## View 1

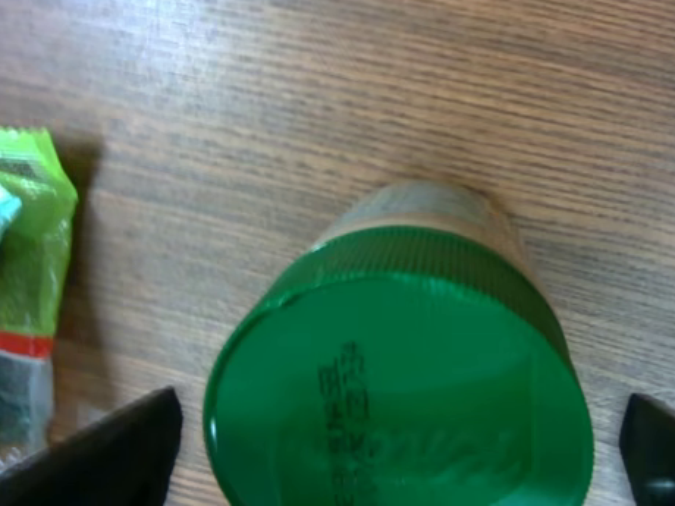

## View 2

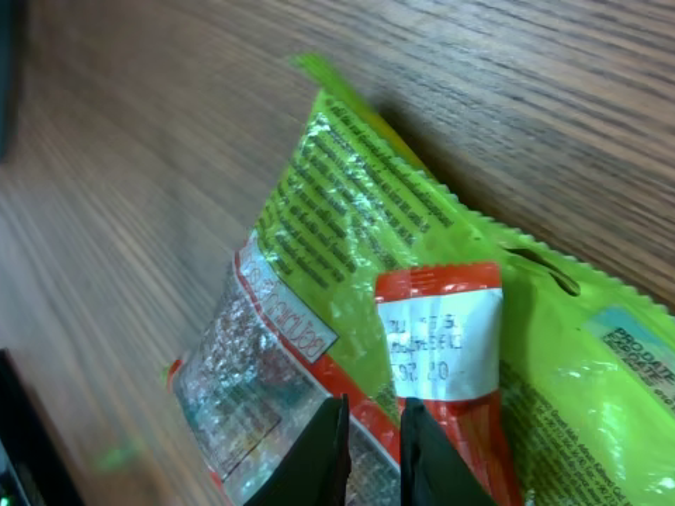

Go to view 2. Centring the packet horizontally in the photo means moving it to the left.
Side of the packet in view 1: left.
